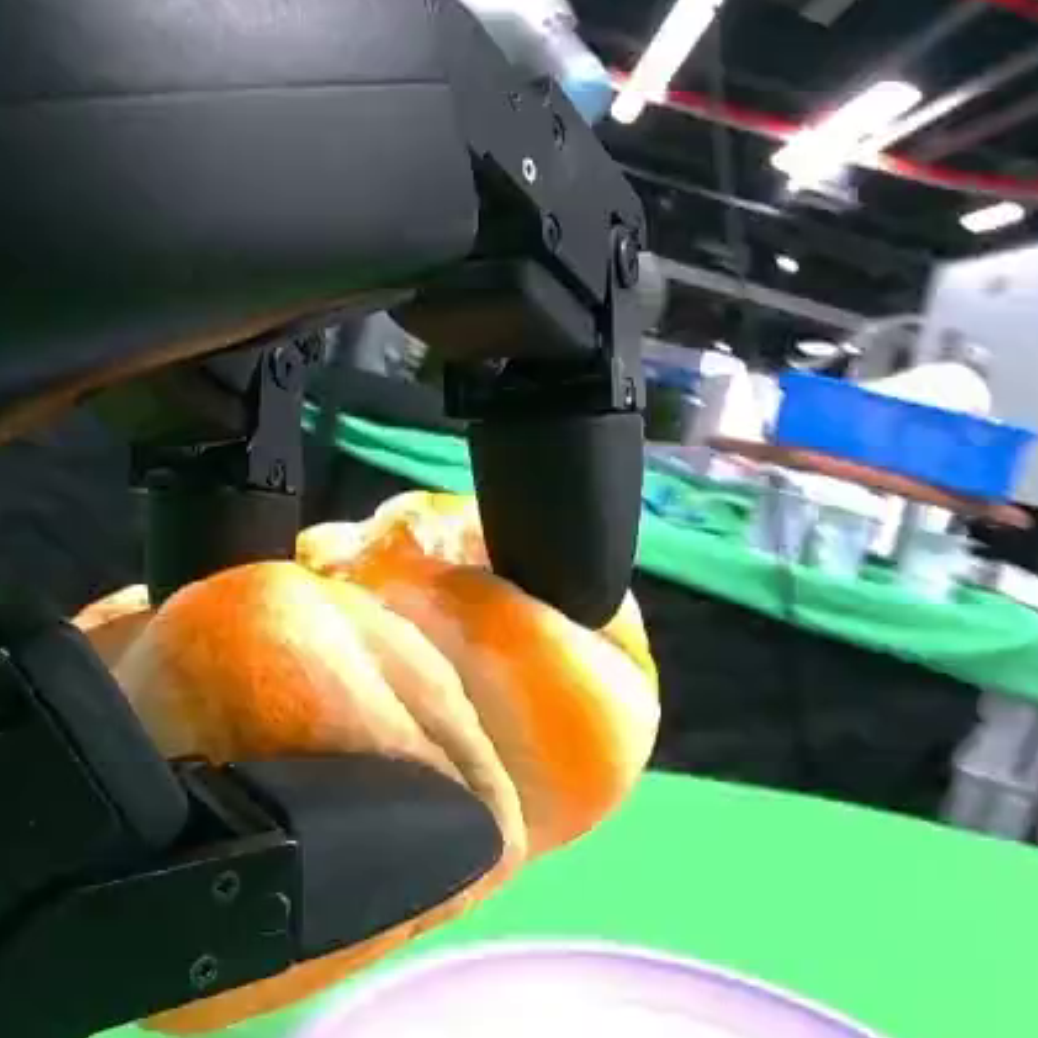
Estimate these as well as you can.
* **the blue bin length estimate (cm):** 21
* **the blue bin measured width (cm):** 6
